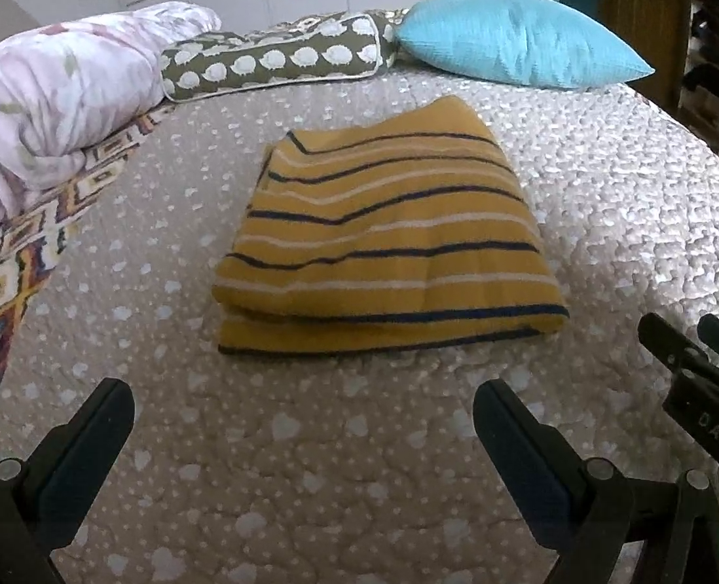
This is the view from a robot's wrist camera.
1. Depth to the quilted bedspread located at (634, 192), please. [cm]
Close to 34.2 cm.
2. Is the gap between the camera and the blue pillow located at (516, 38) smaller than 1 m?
yep
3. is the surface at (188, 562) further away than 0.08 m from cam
yep
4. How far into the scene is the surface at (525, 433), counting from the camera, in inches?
Approximately 3.3 in.
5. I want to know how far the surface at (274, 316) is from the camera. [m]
Estimated at 0.239 m.
